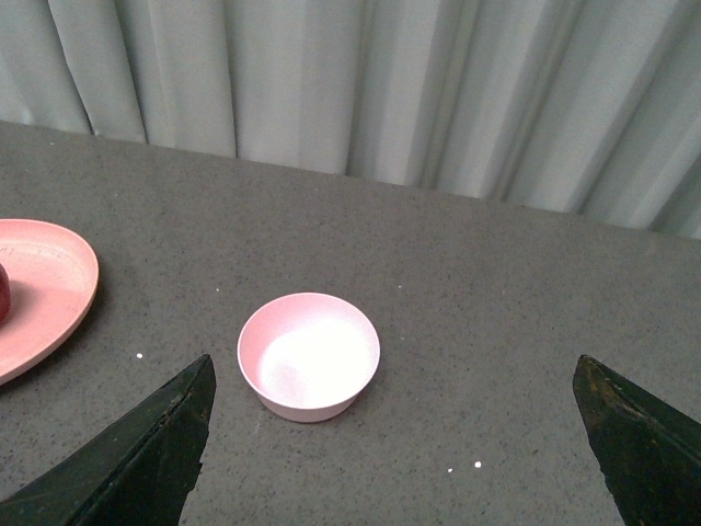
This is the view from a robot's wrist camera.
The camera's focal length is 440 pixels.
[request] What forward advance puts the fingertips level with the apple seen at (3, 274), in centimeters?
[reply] 24.7 cm
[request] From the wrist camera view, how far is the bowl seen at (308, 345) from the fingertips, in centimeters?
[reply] 32.1 cm
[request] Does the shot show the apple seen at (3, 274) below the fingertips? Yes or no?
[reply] no
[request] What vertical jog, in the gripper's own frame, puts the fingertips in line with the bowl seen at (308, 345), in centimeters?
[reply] down by 20.1 cm
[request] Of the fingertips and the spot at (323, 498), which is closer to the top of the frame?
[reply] the fingertips
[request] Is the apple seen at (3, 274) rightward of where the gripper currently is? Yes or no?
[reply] no
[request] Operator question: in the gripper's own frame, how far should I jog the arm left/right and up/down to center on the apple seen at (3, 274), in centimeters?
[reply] left by 31.3 cm, then down by 12.4 cm
